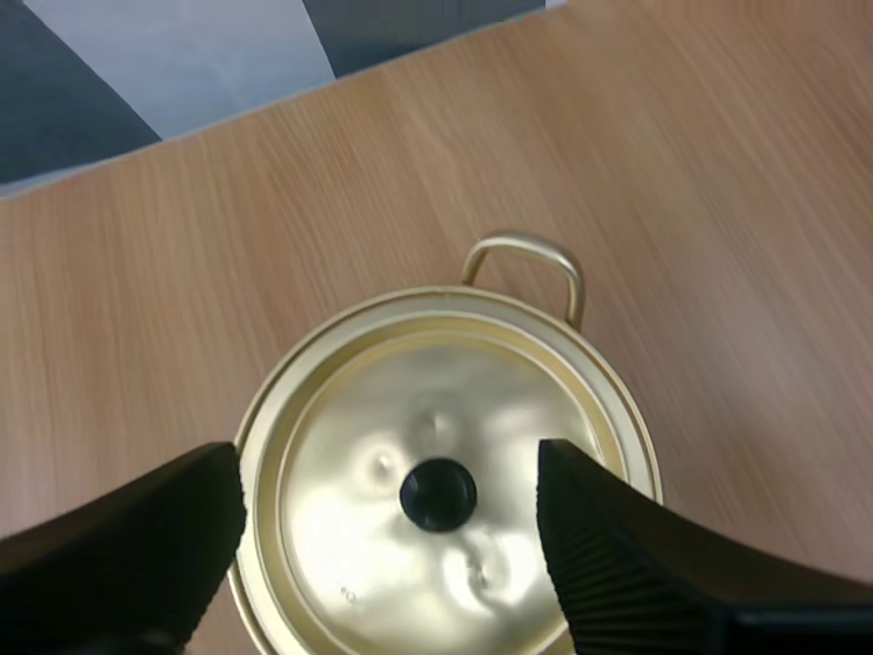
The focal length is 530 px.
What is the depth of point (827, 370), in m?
0.274
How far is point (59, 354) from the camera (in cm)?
32.0
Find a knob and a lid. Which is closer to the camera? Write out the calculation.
Knob: pixel (437, 496), depth ≈ 18.2 cm
Lid: pixel (411, 411), depth ≈ 22.1 cm
Depths: 18.2 < 22.1
Answer: knob
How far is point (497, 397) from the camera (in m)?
0.220
